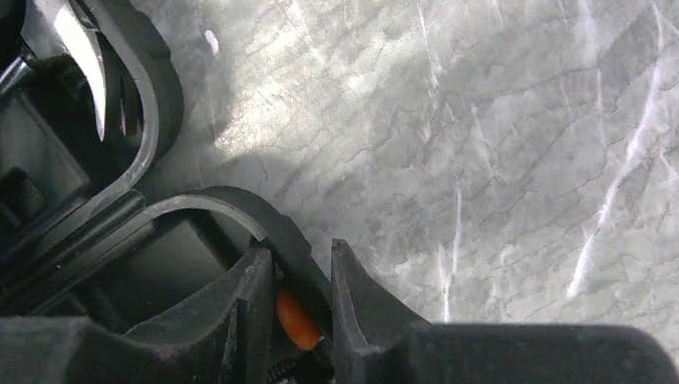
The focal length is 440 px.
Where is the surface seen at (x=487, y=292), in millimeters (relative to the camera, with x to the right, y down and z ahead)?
(55, 37, 164)

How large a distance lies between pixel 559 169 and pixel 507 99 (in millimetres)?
30

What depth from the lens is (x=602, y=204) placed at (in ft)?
0.488

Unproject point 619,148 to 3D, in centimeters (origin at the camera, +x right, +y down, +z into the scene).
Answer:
(9.0, -1.4, 14.3)

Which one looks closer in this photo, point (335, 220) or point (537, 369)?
point (537, 369)

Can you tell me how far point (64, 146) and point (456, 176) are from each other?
0.433 ft

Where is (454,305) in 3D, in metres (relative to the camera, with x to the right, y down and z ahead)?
(0.044, 0.043, 0.167)

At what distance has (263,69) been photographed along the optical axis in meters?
0.148

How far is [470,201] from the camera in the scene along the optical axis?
0.505 ft

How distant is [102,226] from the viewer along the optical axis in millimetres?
141

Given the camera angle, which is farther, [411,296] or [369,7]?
[411,296]

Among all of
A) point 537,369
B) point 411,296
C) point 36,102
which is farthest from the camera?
point 411,296

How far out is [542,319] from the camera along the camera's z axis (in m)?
0.165

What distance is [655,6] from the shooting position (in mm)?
129

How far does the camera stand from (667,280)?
0.154 m

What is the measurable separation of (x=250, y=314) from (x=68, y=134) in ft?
0.312

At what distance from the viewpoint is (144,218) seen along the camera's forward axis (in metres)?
0.139

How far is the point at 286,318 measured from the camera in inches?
5.74

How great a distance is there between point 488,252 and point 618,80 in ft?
0.224

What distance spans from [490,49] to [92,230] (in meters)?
0.142

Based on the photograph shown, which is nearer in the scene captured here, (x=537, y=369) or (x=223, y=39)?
(x=537, y=369)

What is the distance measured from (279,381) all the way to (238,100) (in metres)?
0.103

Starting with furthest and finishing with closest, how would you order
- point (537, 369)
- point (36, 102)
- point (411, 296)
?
point (411, 296) > point (36, 102) > point (537, 369)
